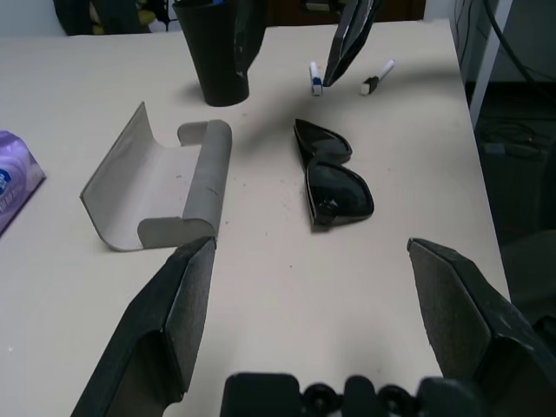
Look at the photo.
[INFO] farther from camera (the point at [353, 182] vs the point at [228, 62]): point at [228, 62]
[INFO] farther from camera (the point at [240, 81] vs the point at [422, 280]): point at [240, 81]
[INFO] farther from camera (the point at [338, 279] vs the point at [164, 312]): point at [338, 279]
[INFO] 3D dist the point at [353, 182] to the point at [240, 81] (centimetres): 22.8
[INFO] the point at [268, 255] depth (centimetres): 23.0
